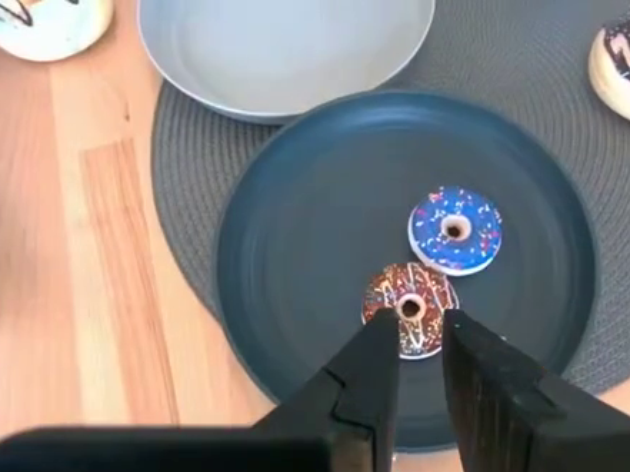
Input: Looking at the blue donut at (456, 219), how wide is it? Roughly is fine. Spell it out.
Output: five centimetres
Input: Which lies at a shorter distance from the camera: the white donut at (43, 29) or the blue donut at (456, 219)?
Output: the blue donut
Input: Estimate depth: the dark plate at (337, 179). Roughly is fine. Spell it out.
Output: twenty-seven centimetres
